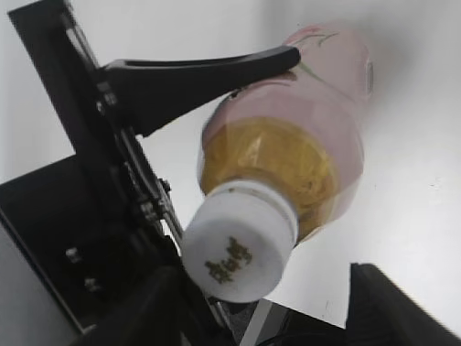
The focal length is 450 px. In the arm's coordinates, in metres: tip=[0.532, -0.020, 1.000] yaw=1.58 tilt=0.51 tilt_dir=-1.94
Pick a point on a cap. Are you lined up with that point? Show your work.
Cap: pixel (239, 253)
Going straight down, the gripper lands at: (264, 297)
Offset right in the picture ≈ -0.004 m
Offset up in the picture ≈ 0.015 m
Picture right, in the arm's axes = (cos(yaw), sin(yaw)) = (cos(1.58), sin(1.58)) = (-0.009, 1.000)
Picture up, in the arm's axes = (-sin(yaw), cos(yaw)) = (-1.000, -0.009)
Move = offset right · picture right + offset up · picture up = -0.004 · (-0.009, 1.000) + 0.015 · (-1.000, -0.009) = (-0.015, -0.004) m
Target = tip + move = (0.532, -0.020) + (-0.015, -0.004) = (0.517, -0.024) m
Distance to move = √((-0.015)² + (-0.004)²) = 0.016 m
Lined up (within 0.02 m)? 0.016 < 0.02, so yes
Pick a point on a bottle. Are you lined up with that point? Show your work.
Bottle: pixel (291, 137)
Going straight down, the gripper lands at: (264, 297)
Offset right in the picture ≈ -0.005 m (as if seen from straight overhead; perspective puts the point's pixel right of the landing spot)
Offset up in the picture ≈ 0.040 m
Picture right, in the arm's axes = (cos(yaw), sin(yaw)) = (cos(1.58), sin(1.58)) = (-0.009, 1.000)
Picture up, in the arm's axes = (-sin(yaw), cos(yaw)) = (-1.000, -0.009)
Move = offset right · picture right + offset up · picture up = -0.005 · (-0.009, 1.000) + 0.040 · (-1.000, -0.009) = (-0.040, -0.005) m
Target = tip + move = (0.532, -0.020) + (-0.040, -0.005) = (0.492, -0.025) m
Distance to move = √((-0.040)² + (-0.005)²) = 0.040 m
Lined up (within 0.02 m)? 0.040 ≥ 0.02, so no
